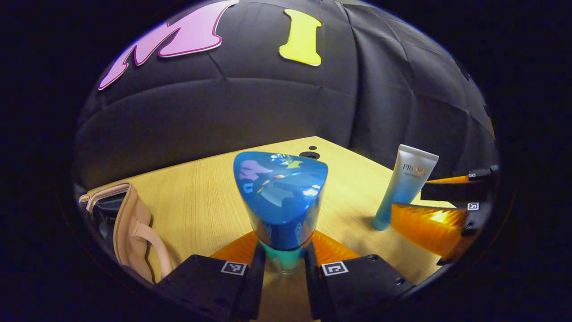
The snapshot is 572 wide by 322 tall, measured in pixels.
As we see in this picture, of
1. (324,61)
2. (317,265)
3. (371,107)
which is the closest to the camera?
(317,265)

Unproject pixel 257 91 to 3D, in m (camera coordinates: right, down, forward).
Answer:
(-0.070, -0.206, 0.309)

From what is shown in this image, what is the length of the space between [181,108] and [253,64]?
0.663 feet

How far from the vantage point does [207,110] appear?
271mm

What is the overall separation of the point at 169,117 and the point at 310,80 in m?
0.404

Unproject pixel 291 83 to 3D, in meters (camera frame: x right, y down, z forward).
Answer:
(0.016, -0.254, 0.343)

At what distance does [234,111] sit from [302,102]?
0.208m

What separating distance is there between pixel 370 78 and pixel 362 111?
18.3cm

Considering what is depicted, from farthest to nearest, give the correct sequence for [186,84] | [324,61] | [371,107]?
[371,107] > [324,61] > [186,84]

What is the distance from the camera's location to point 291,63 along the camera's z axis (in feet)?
0.992

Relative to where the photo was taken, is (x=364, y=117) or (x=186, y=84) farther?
(x=364, y=117)

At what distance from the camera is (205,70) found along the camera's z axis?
0.212 m

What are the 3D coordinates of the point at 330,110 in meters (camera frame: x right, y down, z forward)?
(0.165, -0.222, 0.476)

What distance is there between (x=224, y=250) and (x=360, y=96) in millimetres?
690

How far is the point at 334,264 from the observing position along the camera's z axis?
0.061 metres

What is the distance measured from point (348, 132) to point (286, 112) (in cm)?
36.9

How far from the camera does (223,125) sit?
31.3 centimetres

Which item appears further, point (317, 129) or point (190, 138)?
point (317, 129)

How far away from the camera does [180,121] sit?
0.244 meters

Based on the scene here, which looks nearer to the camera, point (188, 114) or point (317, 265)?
point (317, 265)

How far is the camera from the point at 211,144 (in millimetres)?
319

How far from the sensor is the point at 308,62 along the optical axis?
32.4 cm

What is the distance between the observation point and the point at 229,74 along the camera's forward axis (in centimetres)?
24.9
